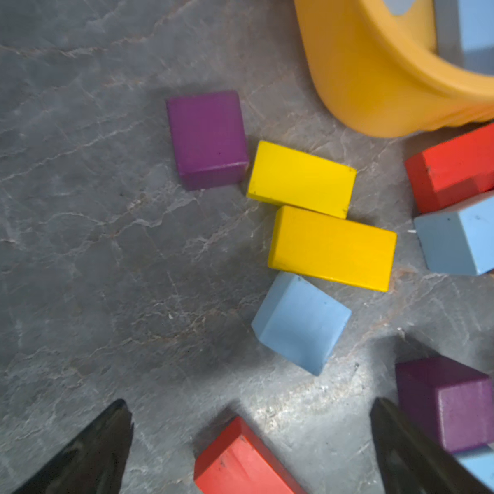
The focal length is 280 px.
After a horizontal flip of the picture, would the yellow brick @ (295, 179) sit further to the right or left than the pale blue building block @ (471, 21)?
right
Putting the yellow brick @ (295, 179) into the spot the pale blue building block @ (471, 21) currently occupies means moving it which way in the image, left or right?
right
